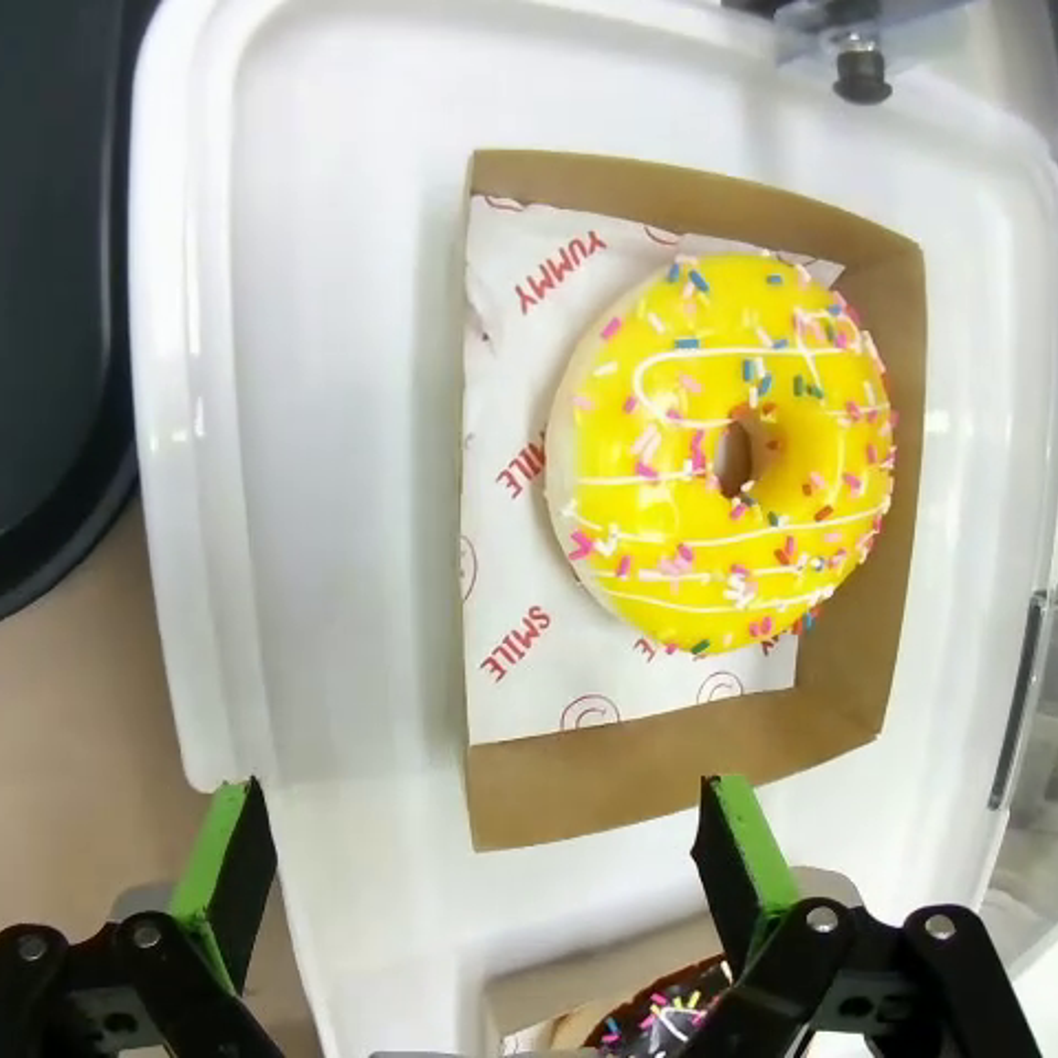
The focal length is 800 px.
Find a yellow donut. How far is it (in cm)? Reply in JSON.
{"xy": [732, 342], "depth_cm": 16.1}
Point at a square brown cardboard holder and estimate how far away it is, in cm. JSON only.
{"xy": [549, 787], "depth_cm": 18.5}
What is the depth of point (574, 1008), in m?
0.199
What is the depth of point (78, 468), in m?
0.144
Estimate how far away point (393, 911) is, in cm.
19.3
